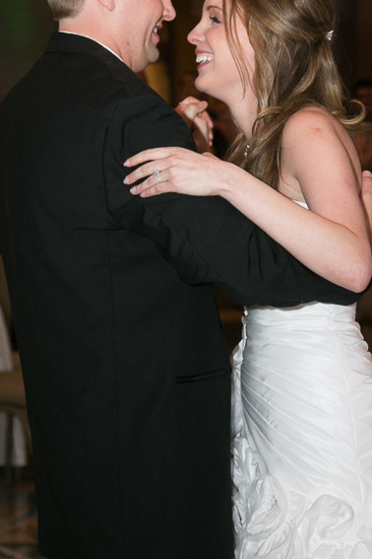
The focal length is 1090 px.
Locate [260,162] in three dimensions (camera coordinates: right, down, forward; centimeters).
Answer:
(14, -22, 205)

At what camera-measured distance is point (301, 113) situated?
1968 mm

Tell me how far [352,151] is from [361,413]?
1.61ft

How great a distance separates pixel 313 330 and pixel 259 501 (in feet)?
1.11

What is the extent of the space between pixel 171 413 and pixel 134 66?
1.92 feet

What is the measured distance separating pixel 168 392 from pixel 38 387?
229mm

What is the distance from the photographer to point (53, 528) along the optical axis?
1.84 metres

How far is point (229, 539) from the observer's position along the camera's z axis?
1833 mm

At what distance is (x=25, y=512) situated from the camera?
459 centimetres

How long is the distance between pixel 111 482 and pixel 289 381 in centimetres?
47

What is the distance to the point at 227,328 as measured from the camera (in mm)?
6458

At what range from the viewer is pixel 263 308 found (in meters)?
2.13

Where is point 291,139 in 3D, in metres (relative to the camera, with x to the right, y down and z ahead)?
(0.19, -0.25, 1.93)

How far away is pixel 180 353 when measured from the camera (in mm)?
1717

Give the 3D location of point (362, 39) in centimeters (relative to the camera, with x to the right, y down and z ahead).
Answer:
(196, -266, 1195)

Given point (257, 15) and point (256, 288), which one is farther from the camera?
point (257, 15)

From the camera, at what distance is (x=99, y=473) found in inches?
68.8

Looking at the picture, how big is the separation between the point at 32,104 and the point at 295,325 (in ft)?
2.27

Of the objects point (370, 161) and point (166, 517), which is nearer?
point (166, 517)

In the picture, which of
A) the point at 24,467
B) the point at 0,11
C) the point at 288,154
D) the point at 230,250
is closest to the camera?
the point at 230,250

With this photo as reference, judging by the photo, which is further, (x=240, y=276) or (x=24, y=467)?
(x=24, y=467)

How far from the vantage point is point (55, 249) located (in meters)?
1.69

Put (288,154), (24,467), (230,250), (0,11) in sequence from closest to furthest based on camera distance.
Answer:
(230,250) < (288,154) < (24,467) < (0,11)
